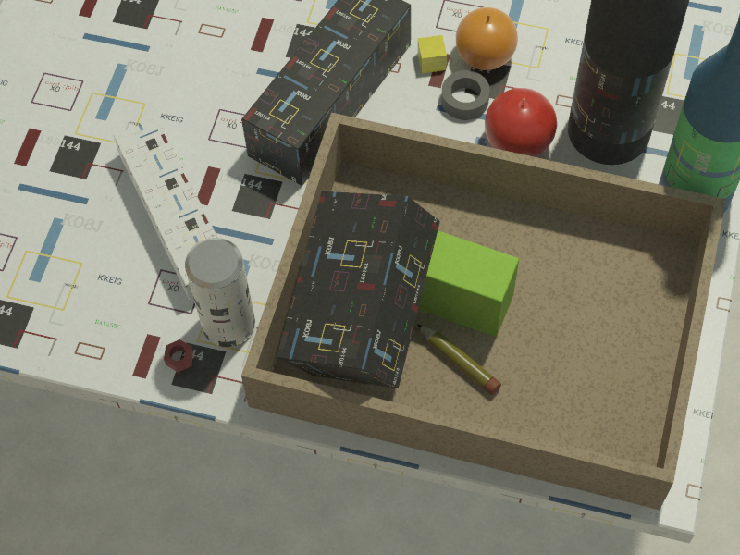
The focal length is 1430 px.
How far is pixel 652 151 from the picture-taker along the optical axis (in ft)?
4.937

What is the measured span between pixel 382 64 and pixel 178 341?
37.5 centimetres

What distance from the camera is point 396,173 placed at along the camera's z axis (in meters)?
1.493

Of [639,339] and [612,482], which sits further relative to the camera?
[639,339]

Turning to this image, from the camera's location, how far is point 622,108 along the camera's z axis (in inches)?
55.34

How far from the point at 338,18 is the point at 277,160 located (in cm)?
16.7

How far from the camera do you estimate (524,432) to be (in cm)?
135.8

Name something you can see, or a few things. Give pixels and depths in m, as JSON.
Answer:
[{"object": "box", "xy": [359, 288], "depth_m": 1.295}, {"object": "block", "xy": [469, 284], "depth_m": 1.344}]

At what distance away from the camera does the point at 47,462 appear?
7.021 ft

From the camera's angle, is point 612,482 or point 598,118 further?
point 598,118

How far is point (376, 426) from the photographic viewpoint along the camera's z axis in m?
1.333

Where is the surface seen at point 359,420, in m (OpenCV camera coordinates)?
(-0.010, 0.133, 1.330)

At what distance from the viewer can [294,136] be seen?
143.6 cm

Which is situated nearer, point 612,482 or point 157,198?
point 612,482

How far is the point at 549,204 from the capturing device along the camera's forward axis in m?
1.466

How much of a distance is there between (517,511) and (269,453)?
378 mm

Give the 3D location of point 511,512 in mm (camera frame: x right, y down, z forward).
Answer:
(208, 345, 2091)

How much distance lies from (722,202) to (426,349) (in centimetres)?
32.1
